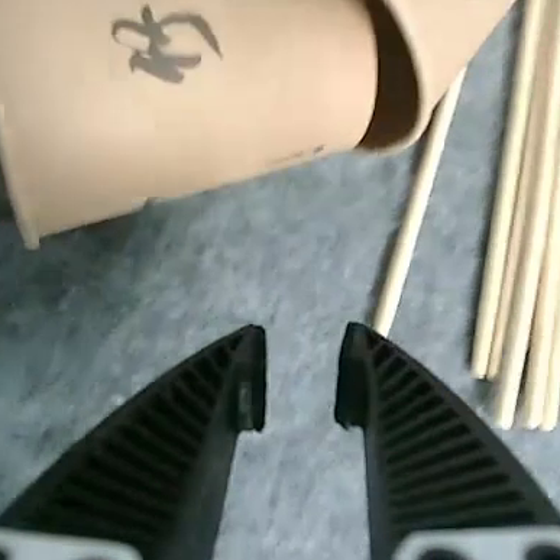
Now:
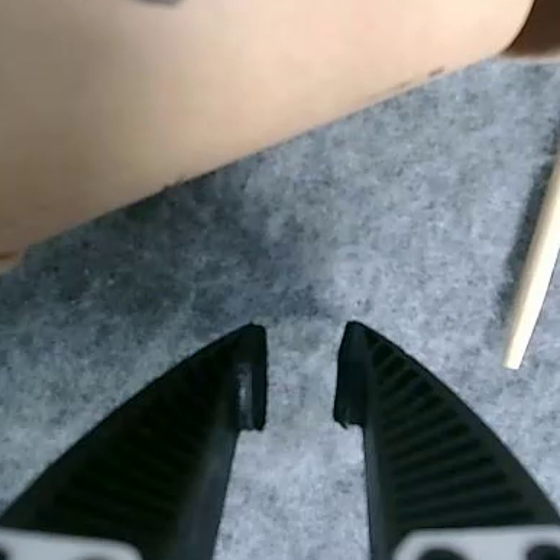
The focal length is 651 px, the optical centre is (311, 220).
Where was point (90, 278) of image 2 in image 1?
[66, 288]
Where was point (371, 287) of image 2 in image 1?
[274, 307]
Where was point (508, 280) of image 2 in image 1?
[370, 307]
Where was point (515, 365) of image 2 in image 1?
hidden
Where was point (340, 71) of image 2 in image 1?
[263, 136]
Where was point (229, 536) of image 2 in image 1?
hidden
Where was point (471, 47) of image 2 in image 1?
[340, 135]
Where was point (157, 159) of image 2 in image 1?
[151, 174]
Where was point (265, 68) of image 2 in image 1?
[221, 126]
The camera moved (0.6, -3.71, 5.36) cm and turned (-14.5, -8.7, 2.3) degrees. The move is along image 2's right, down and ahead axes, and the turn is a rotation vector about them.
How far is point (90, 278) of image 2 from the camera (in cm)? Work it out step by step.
Same point in image 1: (66, 288)
Lens distortion: small
With the camera's turn undone = (66, 288) rotated by (14.5, 8.7, -2.3) degrees = (173, 130)
Shift in y = 130 - 278 = -148 px
Pixels from centre = 130 - 220 = -90 px
Depth = (focal length * move down - pixels from centre * move ahead) / shift = (651 * (-3.71) - (-90) * 5.36) / (-148) = (-2415.21 - (-482.4)) / (-148) = -1932.81 / (-148) = 13.1 cm
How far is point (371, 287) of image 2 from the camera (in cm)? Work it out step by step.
Same point in image 1: (274, 307)
Lens distortion: small
With the camera's turn undone = (274, 307) rotated by (14.5, 8.7, -2.3) degrees = (374, 141)
Shift in y = 141 - 287 = -146 px
Pixels from centre = 141 - 220 = -79 px
Depth = (focal length * move down - pixels from centre * move ahead) / shift = (651 * (-3.71) - (-79) * 5.36) / (-146) = (-2415.21 - (-423.44)) / (-146) = -1991.77 / (-146) = 13.6 cm
